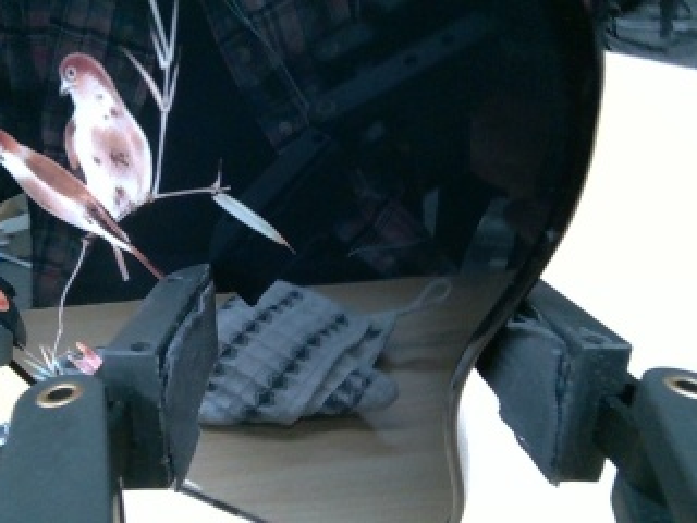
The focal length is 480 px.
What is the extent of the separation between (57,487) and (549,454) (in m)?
0.07

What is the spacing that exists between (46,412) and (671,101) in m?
0.41

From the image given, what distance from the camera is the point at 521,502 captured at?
0.629ft

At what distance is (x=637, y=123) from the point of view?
33.2 cm

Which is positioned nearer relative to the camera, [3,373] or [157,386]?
[157,386]

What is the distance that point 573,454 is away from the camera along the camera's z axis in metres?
0.08

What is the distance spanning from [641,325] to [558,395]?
7.52 inches

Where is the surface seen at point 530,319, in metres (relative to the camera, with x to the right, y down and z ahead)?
(0.031, 0.010, 0.084)

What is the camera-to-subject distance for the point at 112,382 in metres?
0.07

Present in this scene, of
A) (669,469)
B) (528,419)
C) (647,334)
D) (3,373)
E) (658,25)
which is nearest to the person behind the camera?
(669,469)

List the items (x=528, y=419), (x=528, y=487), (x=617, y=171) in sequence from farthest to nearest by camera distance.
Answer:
(x=617, y=171)
(x=528, y=487)
(x=528, y=419)

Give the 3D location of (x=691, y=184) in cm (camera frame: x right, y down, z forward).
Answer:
(19.6, -4.5, 29.0)

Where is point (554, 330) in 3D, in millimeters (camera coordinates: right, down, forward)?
(32, 11, 78)

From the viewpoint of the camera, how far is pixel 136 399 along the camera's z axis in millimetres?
66

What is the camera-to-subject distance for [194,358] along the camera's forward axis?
0.08 metres

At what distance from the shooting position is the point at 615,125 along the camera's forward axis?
333 mm

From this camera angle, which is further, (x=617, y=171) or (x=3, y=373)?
(x=617, y=171)

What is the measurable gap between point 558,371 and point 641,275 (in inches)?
8.38

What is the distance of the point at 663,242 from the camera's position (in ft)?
0.87

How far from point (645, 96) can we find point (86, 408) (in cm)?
40.1

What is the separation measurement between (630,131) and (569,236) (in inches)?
4.15

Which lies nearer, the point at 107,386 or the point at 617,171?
the point at 107,386

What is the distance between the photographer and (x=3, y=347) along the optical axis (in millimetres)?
173
